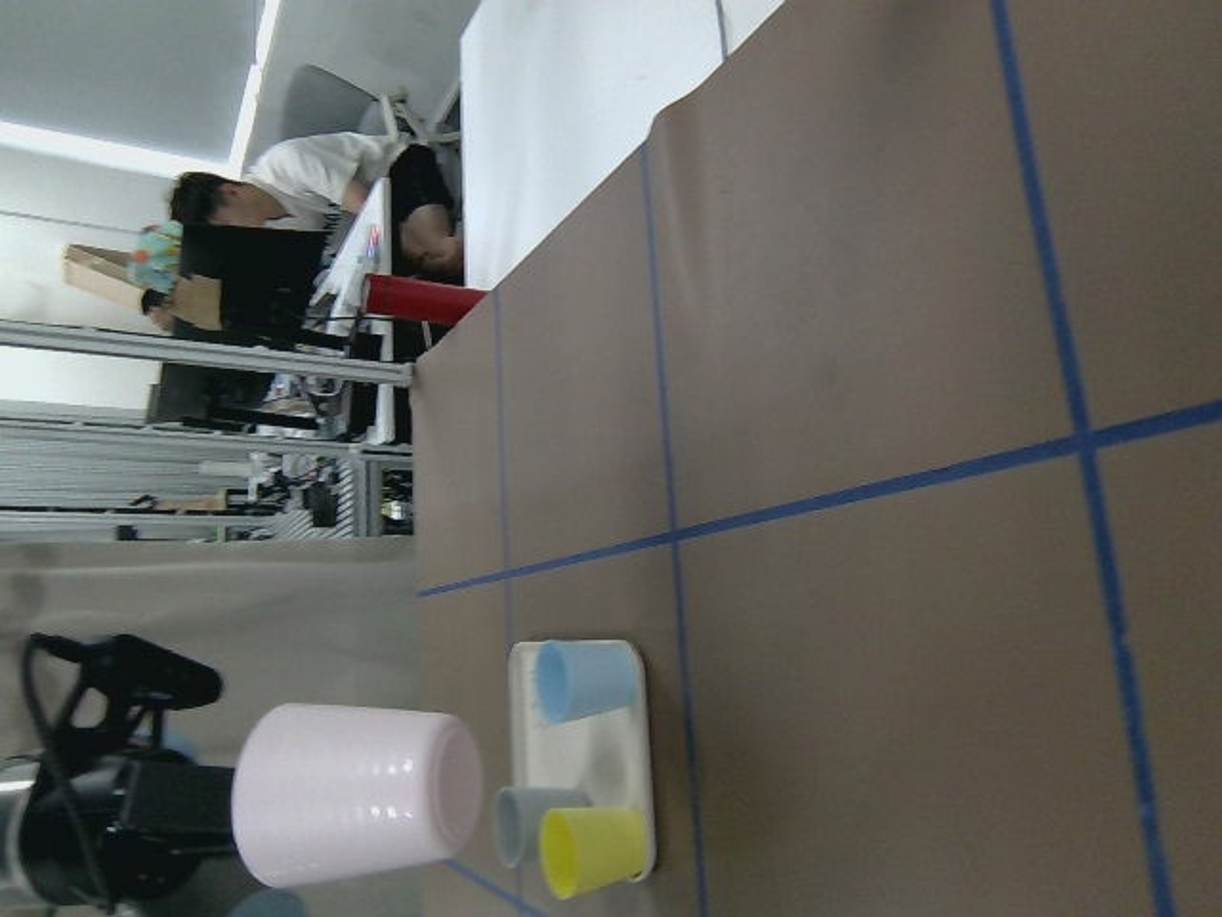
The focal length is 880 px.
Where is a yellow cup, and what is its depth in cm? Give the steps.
Location: (592, 849)
Edges: (541, 853), (646, 853)
Size in the image = 646 − 541 = 105 px
True size ≈ 9.8 cm
Distance = focal length × true size / size in the image = 880 × 9.8 / 105 = 82.1 cm
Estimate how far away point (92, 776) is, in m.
0.475
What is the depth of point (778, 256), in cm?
69.2
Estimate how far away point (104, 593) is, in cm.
177.3
